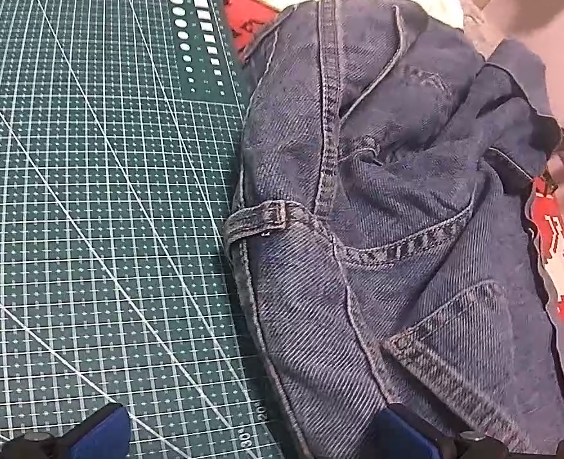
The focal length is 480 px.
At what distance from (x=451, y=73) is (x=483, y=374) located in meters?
0.181

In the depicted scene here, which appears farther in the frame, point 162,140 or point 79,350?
point 162,140

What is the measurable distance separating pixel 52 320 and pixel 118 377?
0.033 m

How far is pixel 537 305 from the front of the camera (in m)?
0.309

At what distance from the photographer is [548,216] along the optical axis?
398mm

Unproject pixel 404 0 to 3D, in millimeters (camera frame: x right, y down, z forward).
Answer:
(79, -150, 281)

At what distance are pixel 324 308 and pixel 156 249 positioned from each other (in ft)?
0.243

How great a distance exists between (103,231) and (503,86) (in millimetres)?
266

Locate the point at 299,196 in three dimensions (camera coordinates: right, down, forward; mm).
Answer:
(7, -14, 203)

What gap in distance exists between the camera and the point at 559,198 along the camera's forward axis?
1.127 metres

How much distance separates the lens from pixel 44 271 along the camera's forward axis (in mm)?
171

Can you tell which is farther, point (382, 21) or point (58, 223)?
point (382, 21)

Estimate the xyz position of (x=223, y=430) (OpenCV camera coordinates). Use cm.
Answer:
(-2.3, 7.7, 17.3)

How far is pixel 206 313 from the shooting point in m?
0.194

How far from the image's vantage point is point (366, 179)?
240 mm

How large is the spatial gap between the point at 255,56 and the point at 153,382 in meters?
0.208

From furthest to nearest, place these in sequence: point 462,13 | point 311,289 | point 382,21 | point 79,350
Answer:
1. point 462,13
2. point 382,21
3. point 311,289
4. point 79,350

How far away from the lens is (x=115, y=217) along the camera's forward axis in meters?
0.196

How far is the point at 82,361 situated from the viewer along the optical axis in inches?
6.37

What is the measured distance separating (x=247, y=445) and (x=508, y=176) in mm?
261

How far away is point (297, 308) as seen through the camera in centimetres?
18.2

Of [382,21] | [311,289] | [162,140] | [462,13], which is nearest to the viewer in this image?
[311,289]

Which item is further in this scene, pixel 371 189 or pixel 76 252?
pixel 371 189
